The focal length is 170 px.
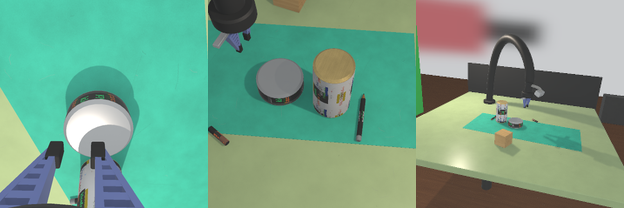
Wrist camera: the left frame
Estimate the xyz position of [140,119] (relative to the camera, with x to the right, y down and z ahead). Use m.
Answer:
(0.051, 0.021, 0.242)

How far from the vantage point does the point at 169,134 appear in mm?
256

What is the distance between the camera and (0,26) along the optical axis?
0.182 m

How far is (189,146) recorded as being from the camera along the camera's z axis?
10.50 inches

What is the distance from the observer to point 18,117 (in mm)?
232

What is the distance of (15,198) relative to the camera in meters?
0.066

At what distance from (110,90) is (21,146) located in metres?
0.159

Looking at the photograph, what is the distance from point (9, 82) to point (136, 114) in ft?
0.558

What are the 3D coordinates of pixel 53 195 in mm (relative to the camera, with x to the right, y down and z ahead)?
(-91, 163, 302)

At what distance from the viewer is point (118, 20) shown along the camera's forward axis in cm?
18.7

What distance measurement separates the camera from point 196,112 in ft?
0.791

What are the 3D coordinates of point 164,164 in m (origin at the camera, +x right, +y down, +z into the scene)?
(0.094, 0.095, 0.280)

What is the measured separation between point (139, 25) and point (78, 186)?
26.3 centimetres

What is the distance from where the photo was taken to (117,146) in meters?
0.216

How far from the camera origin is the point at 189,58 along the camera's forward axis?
0.209 meters
